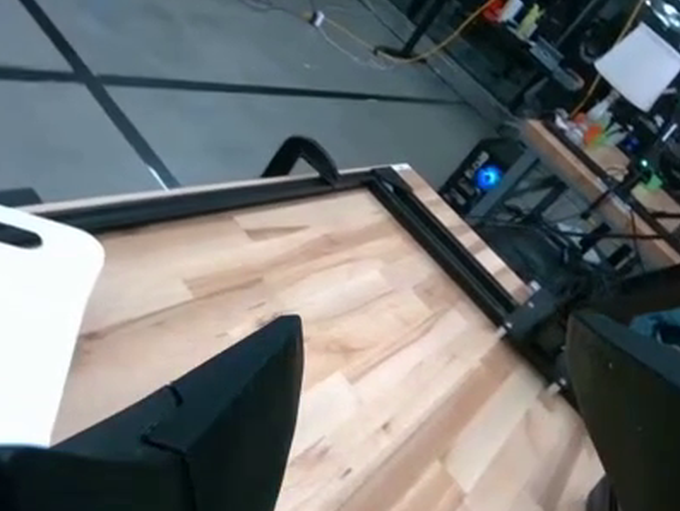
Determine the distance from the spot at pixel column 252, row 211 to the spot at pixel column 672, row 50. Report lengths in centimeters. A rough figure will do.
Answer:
194 centimeters
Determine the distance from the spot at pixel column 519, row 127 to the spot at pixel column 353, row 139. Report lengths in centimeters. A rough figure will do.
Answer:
133 centimeters
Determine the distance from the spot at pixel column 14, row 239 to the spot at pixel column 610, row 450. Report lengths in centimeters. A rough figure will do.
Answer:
44 centimeters
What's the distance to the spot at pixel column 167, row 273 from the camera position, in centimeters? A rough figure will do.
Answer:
54 centimeters
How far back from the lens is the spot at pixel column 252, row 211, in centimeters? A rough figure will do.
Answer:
69 centimeters
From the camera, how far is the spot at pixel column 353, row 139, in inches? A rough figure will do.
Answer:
128 inches
